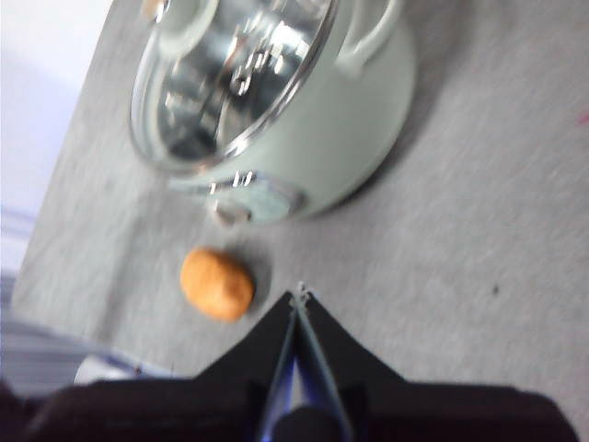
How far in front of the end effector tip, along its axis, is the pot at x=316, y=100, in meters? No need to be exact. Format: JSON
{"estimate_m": 0.17}
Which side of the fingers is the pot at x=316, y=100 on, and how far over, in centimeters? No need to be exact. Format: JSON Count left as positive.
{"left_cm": -1}
